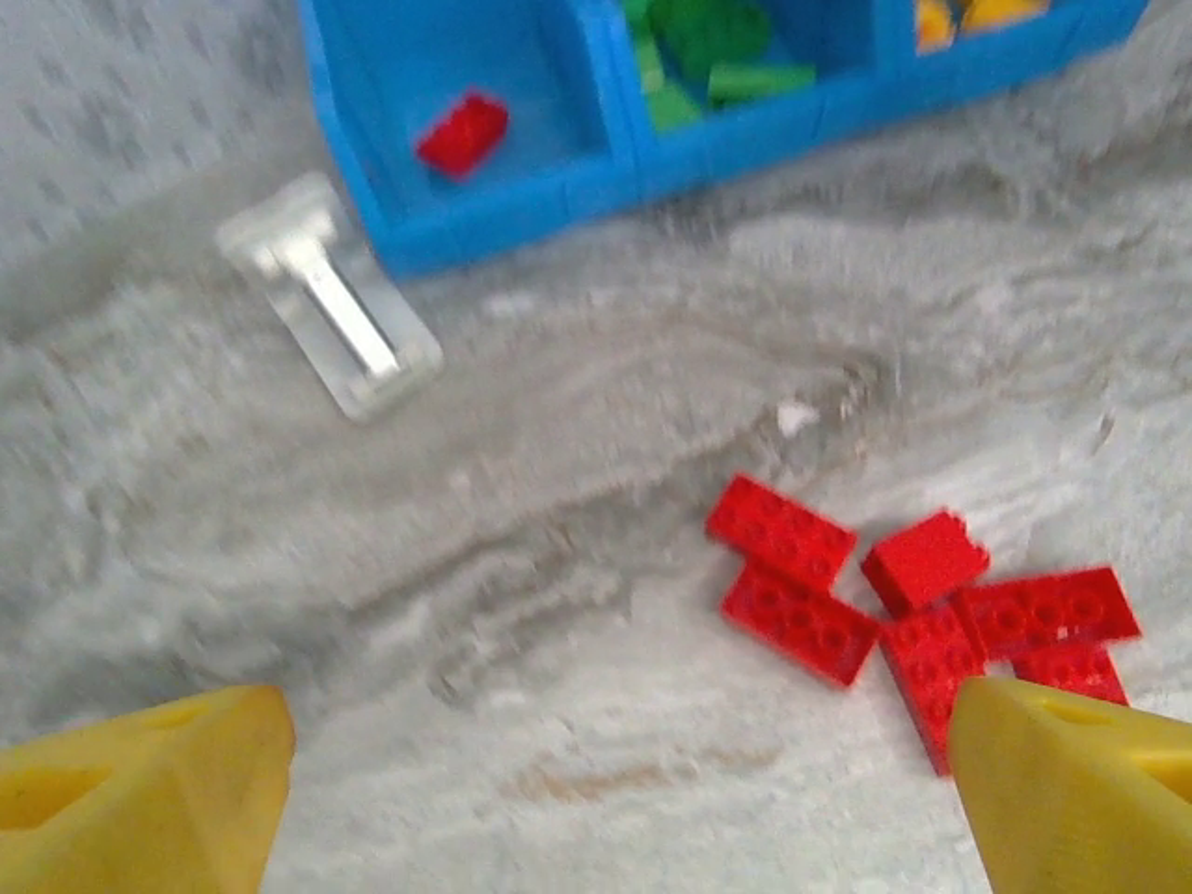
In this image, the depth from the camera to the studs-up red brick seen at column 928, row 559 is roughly 312 millimeters.
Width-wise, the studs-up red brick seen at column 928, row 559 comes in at 31 millimeters.
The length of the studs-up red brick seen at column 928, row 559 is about 46 millimeters.
